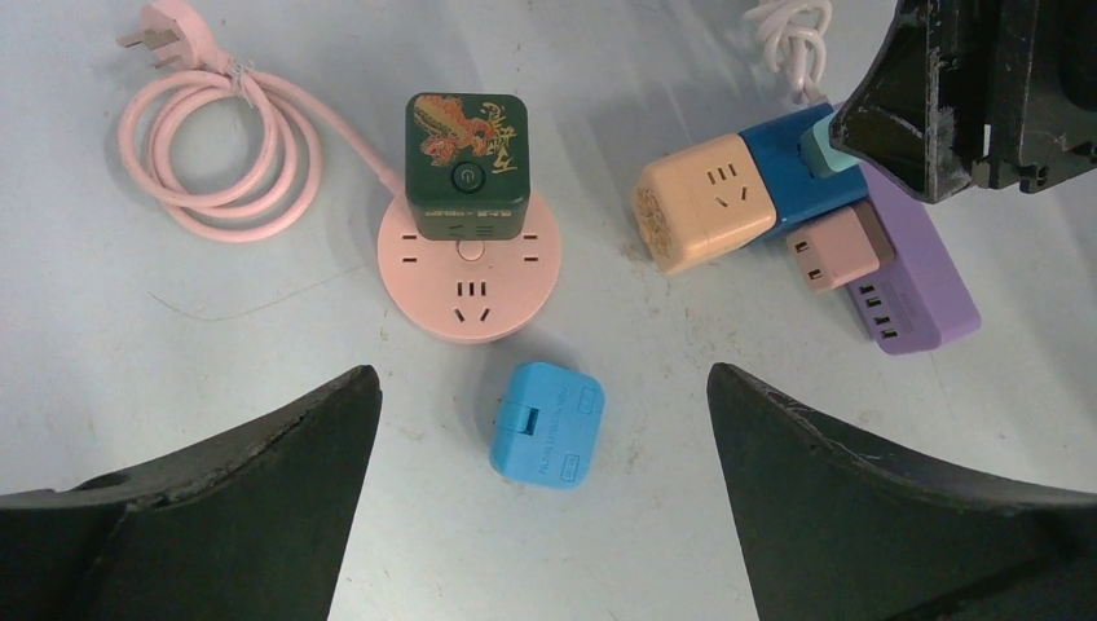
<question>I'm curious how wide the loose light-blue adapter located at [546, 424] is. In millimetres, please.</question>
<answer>58 mm</answer>
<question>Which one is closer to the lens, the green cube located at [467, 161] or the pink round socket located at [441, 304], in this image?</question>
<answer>the green cube</answer>
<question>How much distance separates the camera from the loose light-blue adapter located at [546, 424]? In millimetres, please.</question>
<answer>301 mm</answer>
